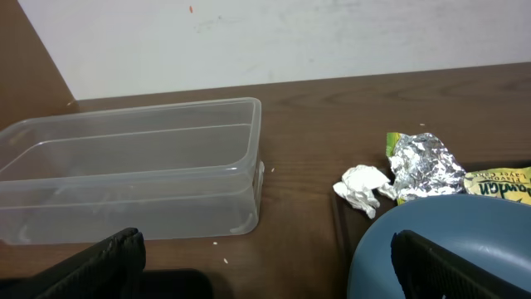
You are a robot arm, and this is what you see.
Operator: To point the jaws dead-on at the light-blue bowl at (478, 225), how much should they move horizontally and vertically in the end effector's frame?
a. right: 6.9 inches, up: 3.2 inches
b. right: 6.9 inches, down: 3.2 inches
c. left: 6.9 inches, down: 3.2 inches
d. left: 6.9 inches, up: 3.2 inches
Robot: b
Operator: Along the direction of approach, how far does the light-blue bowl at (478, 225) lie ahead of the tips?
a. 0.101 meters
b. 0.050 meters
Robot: a
